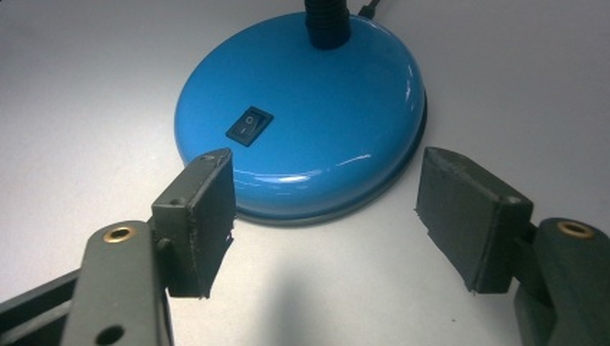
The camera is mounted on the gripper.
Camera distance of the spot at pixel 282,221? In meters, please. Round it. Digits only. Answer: 0.15
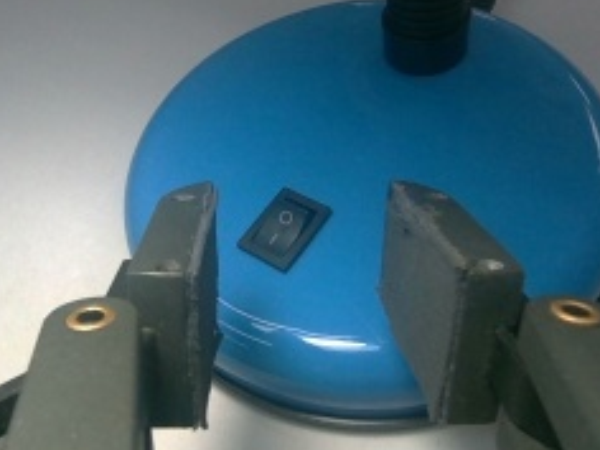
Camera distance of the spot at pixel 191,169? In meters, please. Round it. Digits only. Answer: 0.15
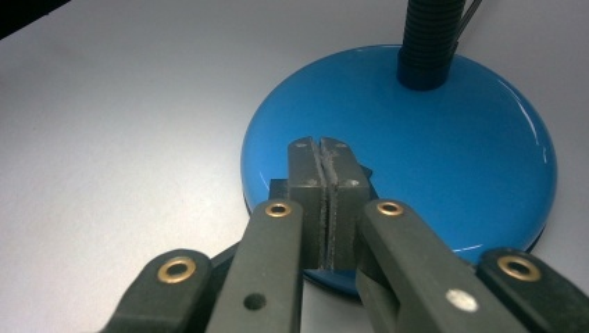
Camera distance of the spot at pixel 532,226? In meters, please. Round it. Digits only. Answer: 0.11
